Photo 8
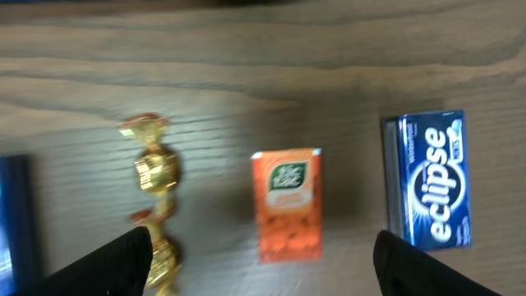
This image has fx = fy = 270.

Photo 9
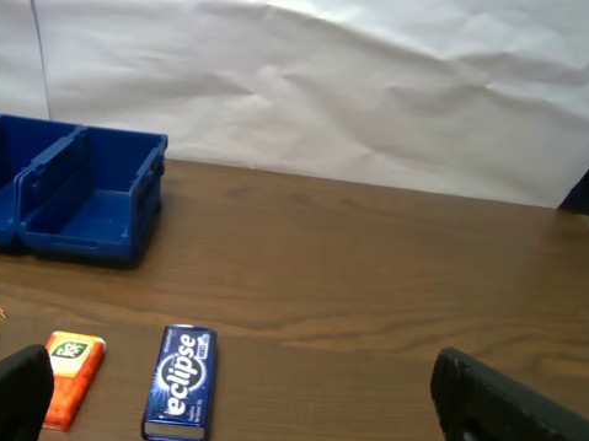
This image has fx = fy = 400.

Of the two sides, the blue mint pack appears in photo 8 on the right.
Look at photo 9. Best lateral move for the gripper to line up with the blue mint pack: left.
